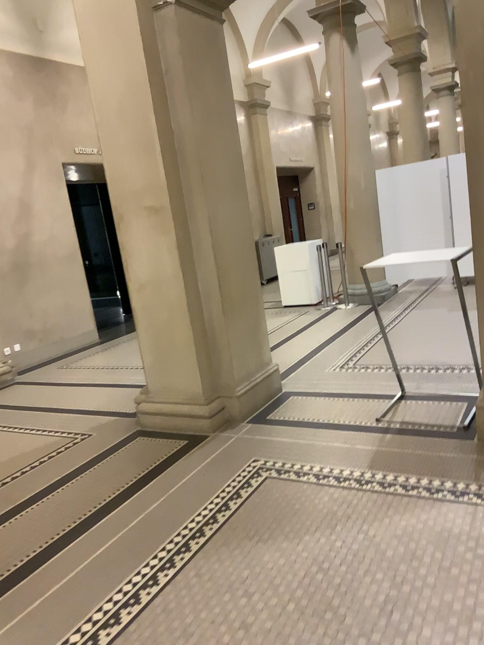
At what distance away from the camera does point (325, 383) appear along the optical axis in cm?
477

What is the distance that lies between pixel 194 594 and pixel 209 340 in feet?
6.75

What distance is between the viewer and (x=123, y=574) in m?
2.50

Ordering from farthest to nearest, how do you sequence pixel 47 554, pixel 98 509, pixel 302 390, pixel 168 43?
pixel 302 390, pixel 168 43, pixel 98 509, pixel 47 554

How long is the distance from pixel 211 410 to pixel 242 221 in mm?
1497

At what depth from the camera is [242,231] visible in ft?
14.1

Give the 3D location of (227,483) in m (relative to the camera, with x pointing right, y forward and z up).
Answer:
(-0.08, 3.22, -1.01)

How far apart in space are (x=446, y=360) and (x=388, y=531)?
2.70 m

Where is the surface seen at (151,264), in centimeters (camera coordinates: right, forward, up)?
(-66, 396, 37)

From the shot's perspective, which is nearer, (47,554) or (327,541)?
(327,541)

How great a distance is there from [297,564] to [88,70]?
11.7ft

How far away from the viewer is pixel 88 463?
3.80m

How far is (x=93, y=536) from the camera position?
9.41 feet

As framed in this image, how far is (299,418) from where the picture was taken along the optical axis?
4094mm

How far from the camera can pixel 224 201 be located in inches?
160

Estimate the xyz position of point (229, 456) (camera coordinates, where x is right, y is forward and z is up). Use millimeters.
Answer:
(-76, 3598, -939)

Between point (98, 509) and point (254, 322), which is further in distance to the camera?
point (254, 322)

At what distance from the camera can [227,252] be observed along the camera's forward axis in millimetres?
4145

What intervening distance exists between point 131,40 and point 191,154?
83cm

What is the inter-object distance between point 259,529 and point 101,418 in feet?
7.76

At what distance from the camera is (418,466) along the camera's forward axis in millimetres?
3135

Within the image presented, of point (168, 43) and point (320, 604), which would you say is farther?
point (168, 43)

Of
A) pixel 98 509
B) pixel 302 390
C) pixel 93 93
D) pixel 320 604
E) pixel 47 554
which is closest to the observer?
pixel 320 604
